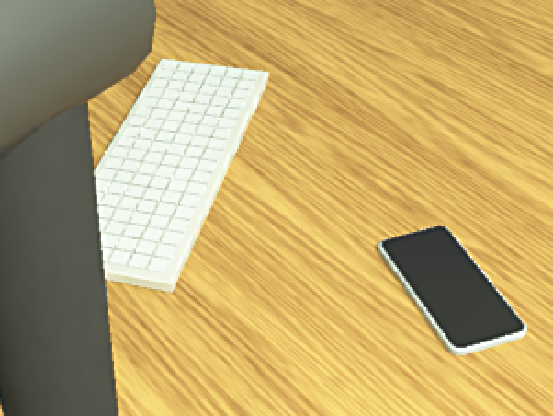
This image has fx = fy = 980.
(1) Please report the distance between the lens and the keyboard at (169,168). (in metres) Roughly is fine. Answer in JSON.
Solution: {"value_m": 1.01}
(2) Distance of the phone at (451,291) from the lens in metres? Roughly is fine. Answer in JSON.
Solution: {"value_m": 0.89}
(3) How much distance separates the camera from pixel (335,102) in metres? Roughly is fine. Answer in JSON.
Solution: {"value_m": 1.13}
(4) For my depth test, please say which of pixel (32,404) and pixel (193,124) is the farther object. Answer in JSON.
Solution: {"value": "pixel (193,124)"}
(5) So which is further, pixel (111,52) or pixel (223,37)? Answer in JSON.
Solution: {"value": "pixel (223,37)"}
